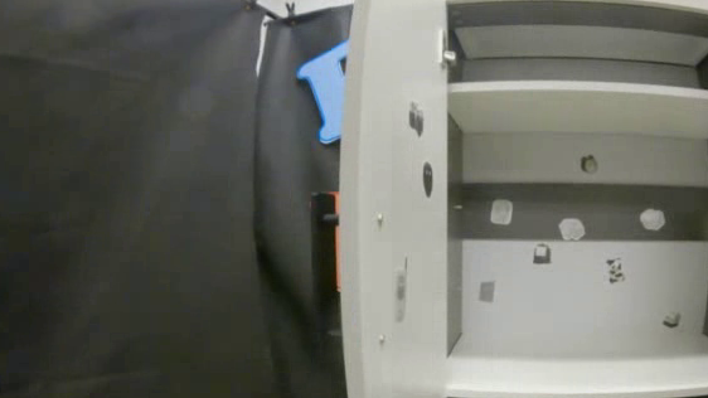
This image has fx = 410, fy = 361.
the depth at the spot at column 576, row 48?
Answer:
approx. 599 millimeters
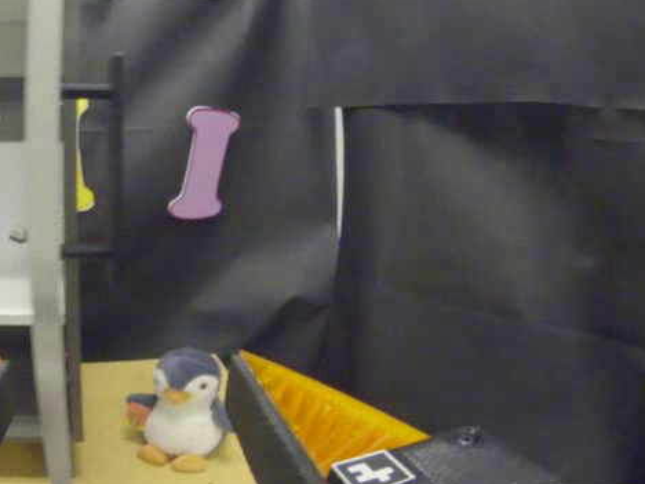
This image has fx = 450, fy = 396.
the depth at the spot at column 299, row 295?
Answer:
approx. 1230 millimeters
